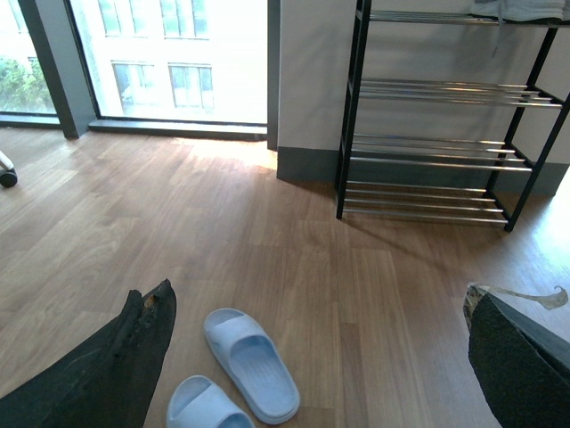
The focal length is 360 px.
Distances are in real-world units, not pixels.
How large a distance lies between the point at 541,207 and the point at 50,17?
1.947 metres

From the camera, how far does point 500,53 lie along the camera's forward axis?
0.991 meters

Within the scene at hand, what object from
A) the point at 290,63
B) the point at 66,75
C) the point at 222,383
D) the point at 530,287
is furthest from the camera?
the point at 66,75

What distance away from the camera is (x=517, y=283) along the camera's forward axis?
2.760ft

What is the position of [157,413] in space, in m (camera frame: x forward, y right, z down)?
(0.577, -0.208, 0.318)

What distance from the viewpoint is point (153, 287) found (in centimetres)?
80.2

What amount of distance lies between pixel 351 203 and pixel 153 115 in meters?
1.211

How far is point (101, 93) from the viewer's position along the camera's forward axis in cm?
177.2

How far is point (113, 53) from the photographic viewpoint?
167.7cm

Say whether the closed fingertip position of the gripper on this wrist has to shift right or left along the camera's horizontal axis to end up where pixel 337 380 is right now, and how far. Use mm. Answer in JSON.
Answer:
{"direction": "right", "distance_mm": 87}

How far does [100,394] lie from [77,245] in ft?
3.190

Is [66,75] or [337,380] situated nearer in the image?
[337,380]

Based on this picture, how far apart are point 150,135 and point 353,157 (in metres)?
0.942

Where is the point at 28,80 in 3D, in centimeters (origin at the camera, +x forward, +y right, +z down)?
(165.1, -120.2, -64.8)

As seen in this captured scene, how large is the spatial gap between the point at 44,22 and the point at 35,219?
883mm

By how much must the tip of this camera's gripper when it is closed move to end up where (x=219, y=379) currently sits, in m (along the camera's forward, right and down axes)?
(0.532, -0.125, 0.265)

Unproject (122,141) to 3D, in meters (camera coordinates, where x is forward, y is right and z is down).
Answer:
(1.489, -0.682, -0.327)

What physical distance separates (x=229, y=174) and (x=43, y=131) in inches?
35.91

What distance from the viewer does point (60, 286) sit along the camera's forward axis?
2.586 feet

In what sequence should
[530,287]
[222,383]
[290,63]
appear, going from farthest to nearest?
[290,63], [530,287], [222,383]

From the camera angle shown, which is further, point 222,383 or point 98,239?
point 98,239

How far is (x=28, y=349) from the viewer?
65.7 cm

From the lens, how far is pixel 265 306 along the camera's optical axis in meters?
0.769

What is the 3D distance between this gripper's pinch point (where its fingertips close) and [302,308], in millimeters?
686

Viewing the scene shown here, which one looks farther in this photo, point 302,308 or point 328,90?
point 328,90

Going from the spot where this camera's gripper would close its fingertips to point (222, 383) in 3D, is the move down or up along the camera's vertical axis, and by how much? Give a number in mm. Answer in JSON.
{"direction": "down", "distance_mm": 270}

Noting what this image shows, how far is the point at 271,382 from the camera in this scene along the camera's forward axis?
2.023ft
